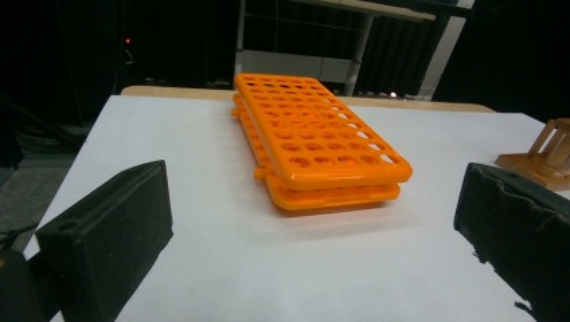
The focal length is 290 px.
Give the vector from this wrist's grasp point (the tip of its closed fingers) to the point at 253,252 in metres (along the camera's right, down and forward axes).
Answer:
(-0.033, 0.060, 0.101)

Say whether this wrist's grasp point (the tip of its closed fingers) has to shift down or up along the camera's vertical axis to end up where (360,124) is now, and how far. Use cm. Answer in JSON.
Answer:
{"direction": "up", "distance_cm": 4.9}

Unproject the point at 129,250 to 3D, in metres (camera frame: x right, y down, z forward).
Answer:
(-0.036, 0.021, 0.068)

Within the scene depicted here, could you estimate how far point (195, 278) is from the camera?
191 millimetres

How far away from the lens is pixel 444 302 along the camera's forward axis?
0.204 meters

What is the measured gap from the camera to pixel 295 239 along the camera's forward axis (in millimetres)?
232

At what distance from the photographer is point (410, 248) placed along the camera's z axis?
9.59 inches

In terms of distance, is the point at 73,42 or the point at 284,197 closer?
the point at 284,197

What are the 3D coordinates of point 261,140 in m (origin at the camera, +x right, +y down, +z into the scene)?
(-0.022, -0.021, 0.279)

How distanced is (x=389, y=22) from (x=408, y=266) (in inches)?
94.18

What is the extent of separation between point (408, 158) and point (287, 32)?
1.814 m

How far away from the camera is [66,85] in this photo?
1.178 metres

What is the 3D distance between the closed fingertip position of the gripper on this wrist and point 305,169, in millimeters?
118

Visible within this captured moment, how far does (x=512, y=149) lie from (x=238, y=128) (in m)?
0.431

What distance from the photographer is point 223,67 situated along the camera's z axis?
6.898 feet

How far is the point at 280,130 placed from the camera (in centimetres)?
28.0

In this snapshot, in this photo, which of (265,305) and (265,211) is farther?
(265,211)

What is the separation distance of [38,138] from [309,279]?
1510 mm

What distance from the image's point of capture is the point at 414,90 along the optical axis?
8.611ft

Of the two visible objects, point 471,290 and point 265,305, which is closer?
point 265,305

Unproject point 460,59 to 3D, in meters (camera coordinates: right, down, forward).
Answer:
(0.872, -0.509, 1.441)

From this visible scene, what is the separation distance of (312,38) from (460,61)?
3.226ft

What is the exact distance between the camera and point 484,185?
0.254ft

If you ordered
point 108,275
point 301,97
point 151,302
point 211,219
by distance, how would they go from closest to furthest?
point 108,275
point 151,302
point 211,219
point 301,97

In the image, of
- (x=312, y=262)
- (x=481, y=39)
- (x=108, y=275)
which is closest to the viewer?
(x=108, y=275)

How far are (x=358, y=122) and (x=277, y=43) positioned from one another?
1.826 meters

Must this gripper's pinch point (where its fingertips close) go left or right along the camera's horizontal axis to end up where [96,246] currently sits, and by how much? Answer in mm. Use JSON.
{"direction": "left", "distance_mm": 47}
